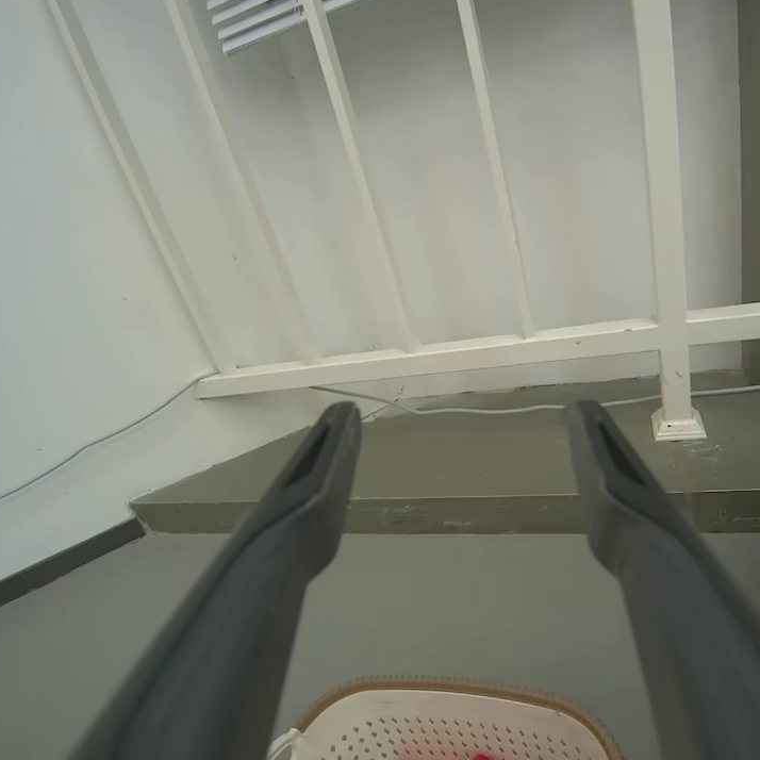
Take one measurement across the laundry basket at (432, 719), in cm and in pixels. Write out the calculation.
True size ~ 24.8 cm
Endpoints: (300, 719), (596, 719)
Size in the image = 596 - 300 = 296 px
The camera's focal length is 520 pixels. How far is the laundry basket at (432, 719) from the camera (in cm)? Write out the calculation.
Distance from the camera = focal length * true size / size in the image = 520 * 24.8 / 296 = 43.6 cm
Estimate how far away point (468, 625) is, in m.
0.650
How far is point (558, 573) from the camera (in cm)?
68.7
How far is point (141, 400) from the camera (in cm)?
94.4
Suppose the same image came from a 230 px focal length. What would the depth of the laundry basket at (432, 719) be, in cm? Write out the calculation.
Distance from the camera = focal length * true size / size in the image = 230 * 24.8 / 296 = 19.3 cm
